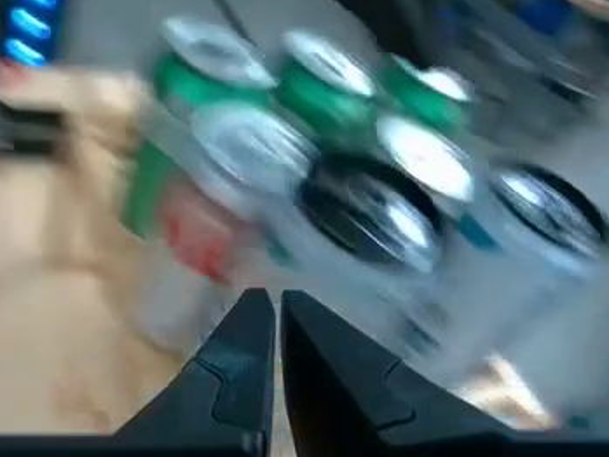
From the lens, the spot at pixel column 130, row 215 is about 326 mm away.
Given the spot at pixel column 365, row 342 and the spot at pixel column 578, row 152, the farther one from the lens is the spot at pixel column 578, row 152.
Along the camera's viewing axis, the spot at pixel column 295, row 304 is 98 mm out.
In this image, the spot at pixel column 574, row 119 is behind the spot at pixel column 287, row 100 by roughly 3242 mm.
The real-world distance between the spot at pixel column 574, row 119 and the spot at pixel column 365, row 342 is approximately 3871 mm.
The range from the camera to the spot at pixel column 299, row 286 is 169 mm.
